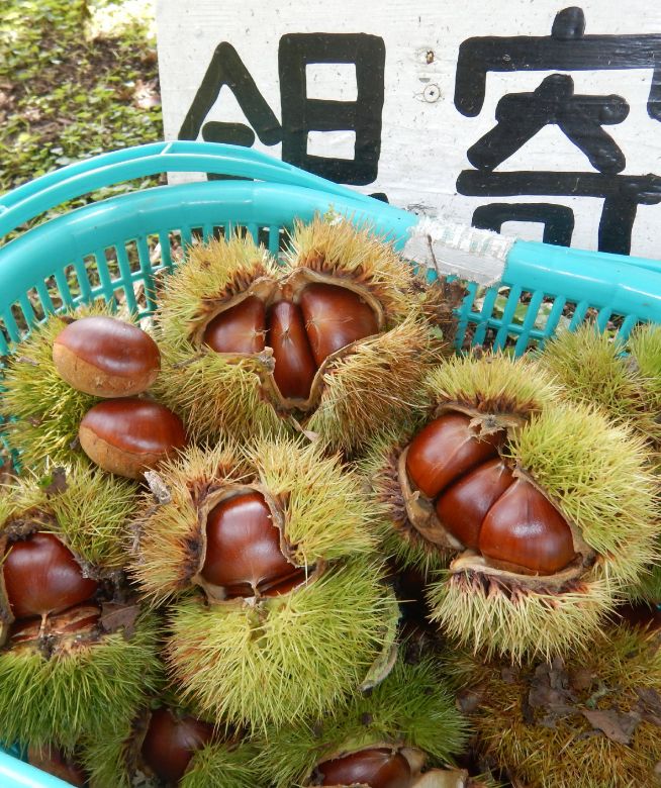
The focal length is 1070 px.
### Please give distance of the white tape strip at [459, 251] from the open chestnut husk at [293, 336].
9.0cm.

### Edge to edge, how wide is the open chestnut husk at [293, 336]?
10.2cm.

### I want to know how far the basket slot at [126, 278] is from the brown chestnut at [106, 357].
9.0cm.

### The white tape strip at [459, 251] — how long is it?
4.1cm.

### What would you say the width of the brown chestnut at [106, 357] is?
3.8cm.

